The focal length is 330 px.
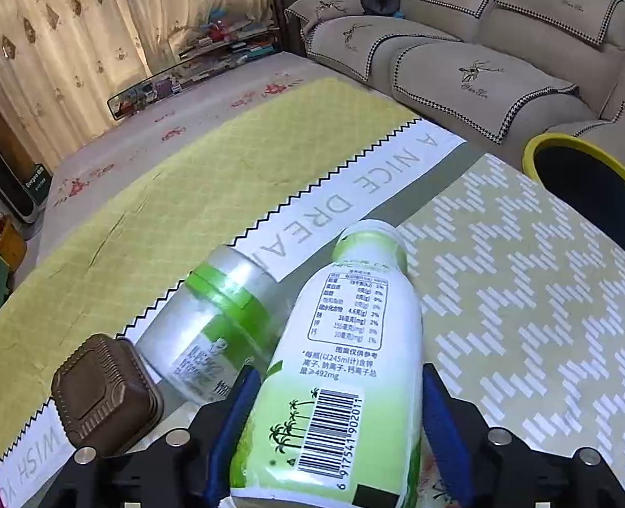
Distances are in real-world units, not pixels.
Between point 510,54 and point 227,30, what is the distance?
1880mm

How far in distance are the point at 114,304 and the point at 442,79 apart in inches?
48.10

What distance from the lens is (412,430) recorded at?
0.258ft

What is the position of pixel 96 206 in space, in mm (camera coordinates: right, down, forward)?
(-969, -242, 1239)

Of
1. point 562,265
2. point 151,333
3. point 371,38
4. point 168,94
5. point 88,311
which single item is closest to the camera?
point 151,333

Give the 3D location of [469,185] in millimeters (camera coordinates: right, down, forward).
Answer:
(122, -57, 237)

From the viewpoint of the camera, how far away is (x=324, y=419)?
3.00 inches

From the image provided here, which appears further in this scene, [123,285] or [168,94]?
[168,94]

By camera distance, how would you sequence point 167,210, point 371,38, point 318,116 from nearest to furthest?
1. point 167,210
2. point 318,116
3. point 371,38

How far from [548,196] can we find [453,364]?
0.583 feet

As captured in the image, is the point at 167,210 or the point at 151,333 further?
the point at 167,210

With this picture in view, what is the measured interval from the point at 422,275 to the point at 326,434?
0.457ft

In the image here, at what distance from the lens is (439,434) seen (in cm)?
7.7

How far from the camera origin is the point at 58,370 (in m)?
0.15

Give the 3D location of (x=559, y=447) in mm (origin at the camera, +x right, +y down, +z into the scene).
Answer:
(131, 99, 115)

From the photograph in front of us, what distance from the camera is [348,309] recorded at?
0.356ft

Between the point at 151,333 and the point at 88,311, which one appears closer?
the point at 151,333

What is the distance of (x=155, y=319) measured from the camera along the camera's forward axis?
0.478ft

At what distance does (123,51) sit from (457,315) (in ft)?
9.03

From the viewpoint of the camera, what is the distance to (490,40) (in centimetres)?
119.7

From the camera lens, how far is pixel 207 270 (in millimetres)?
154

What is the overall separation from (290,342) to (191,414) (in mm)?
100

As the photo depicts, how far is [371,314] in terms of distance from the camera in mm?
107
